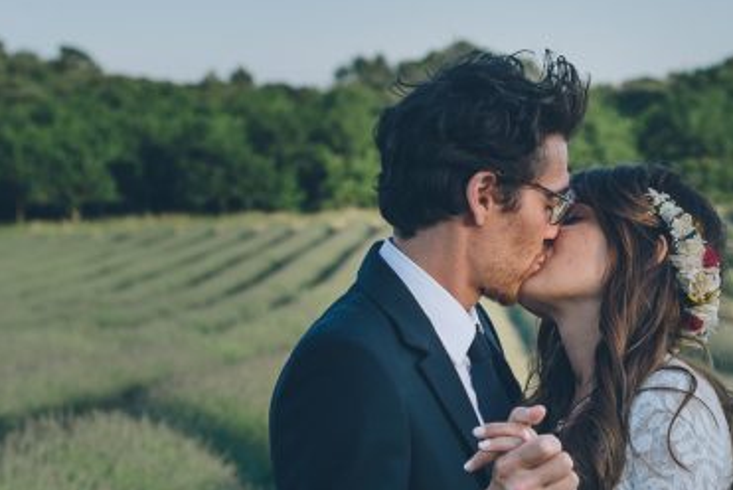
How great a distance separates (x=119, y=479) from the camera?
6199 mm

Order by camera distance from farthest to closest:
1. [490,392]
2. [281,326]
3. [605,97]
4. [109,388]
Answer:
1. [605,97]
2. [281,326]
3. [109,388]
4. [490,392]

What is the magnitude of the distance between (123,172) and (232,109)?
34.5ft

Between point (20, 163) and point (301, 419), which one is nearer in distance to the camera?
point (301, 419)

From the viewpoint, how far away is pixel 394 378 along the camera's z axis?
1.68m

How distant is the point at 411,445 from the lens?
1.70 m

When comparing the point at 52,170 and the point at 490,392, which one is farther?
the point at 52,170

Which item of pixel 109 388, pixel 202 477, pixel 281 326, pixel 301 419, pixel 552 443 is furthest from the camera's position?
pixel 281 326

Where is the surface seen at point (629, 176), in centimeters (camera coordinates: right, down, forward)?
(44, -12, 213)

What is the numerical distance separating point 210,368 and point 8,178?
4666 cm

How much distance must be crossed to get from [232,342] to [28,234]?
39775 mm

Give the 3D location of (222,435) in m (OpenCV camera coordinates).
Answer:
(-0.94, 1.25, 8.49)

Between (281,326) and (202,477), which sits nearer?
(202,477)

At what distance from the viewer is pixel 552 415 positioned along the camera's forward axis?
88.5 inches

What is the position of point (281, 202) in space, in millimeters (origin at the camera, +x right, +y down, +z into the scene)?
(-4128, -2078, 64248)

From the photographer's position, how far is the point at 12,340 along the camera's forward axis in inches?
544

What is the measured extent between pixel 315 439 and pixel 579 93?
0.68m

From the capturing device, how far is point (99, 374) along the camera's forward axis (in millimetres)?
10997

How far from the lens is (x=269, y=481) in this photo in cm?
803

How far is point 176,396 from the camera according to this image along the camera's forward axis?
9267mm

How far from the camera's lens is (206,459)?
22.5 feet

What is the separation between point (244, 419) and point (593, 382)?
22.3ft

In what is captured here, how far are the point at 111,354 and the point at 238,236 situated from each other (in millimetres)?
33247
